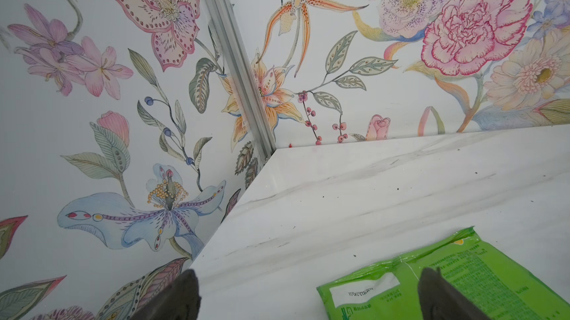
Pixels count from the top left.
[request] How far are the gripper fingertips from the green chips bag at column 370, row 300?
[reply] The green chips bag at column 370, row 300 is 13.4 centimetres away.
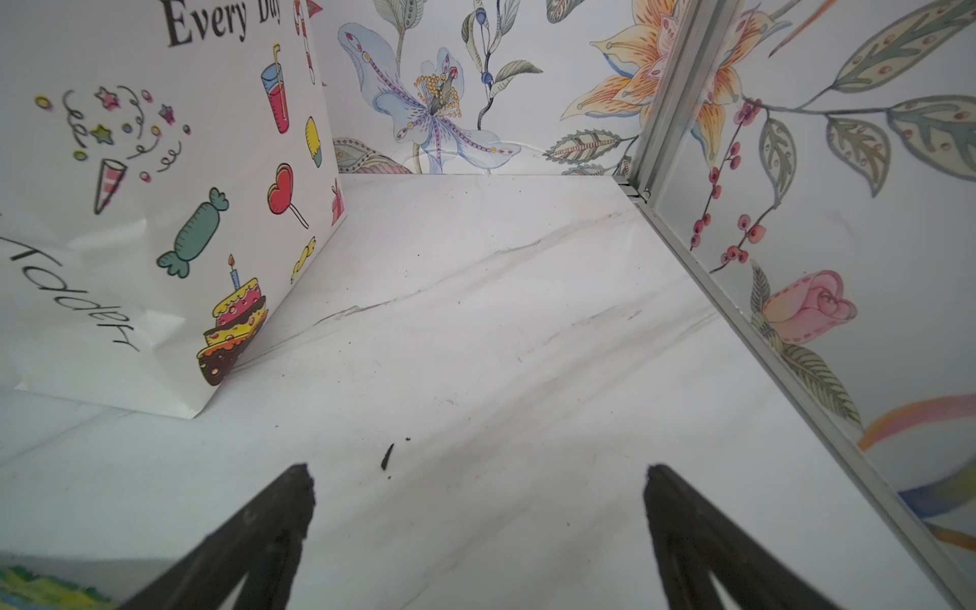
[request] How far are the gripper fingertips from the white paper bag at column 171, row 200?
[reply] The white paper bag at column 171, row 200 is 16.2 centimetres away.
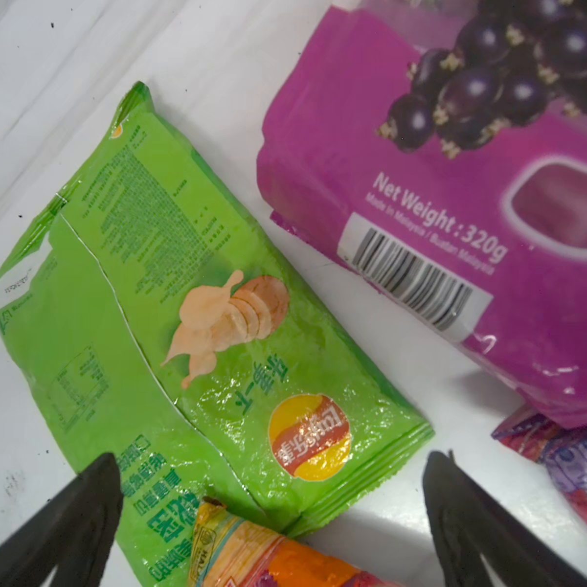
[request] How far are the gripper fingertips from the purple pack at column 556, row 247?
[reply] The purple pack at column 556, row 247 is 9.4 centimetres away.
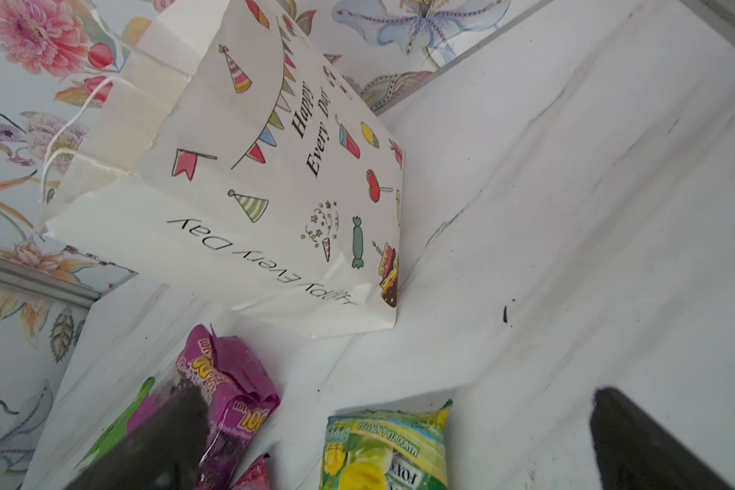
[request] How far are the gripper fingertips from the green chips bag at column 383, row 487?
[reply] The green chips bag at column 383, row 487 is 24.3 centimetres away.
